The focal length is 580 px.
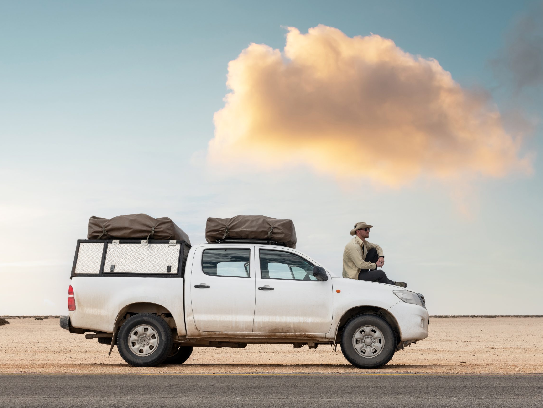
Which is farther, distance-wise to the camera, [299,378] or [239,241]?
[239,241]

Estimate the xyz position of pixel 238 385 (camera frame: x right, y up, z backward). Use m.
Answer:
(-0.43, -2.36, -7.58)

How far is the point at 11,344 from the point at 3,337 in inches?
234

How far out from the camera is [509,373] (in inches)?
364

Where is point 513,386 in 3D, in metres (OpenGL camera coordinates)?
(3.17, -2.39, -7.58)

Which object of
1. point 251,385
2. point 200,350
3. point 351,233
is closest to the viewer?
point 251,385

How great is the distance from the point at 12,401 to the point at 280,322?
457cm

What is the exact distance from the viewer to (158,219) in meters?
10.6

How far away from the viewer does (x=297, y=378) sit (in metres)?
8.33

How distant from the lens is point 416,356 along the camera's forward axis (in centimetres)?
1883

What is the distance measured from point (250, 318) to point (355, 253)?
7.39 ft

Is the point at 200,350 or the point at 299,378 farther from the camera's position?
the point at 200,350

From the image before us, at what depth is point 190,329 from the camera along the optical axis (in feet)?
33.1

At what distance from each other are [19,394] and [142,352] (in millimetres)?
3299

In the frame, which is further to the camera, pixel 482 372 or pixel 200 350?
pixel 200 350

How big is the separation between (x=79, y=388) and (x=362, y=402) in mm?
3633

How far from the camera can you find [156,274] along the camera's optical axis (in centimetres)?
1035

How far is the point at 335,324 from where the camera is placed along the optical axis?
9959 mm

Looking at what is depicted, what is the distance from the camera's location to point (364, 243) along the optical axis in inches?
431

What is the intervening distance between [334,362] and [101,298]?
8.16 meters

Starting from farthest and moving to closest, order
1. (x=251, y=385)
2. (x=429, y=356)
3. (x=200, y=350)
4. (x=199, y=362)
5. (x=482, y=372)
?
(x=200, y=350) > (x=429, y=356) > (x=199, y=362) > (x=482, y=372) > (x=251, y=385)

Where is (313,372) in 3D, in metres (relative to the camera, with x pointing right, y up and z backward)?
(0.65, -2.63, -9.10)

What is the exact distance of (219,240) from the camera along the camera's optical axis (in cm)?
1055
